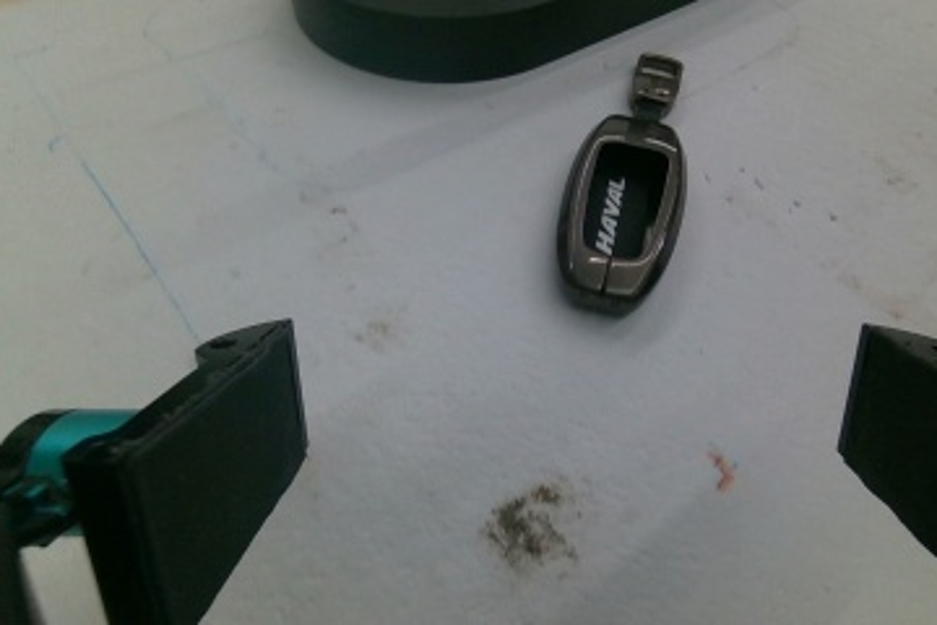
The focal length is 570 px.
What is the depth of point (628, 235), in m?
0.19
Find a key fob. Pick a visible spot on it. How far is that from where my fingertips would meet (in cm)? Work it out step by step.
Where the fingertips would meet: pixel (563, 350), depth ≈ 11.4 cm
Key fob: pixel (620, 220), depth ≈ 19.0 cm
Ahead = object depth - fingertip depth = 19.0 - 11.4 = 7.6 cm
Right of the fingertips ≈ 2.6 cm
Down from the fingertips ≈ -3.9 cm
Distance = √(ahead² + right² + down²) = √(7.6² + 2.6² + (-3.9)²) = 8.9 cm
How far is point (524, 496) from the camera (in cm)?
15.1
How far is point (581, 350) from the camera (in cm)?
17.8
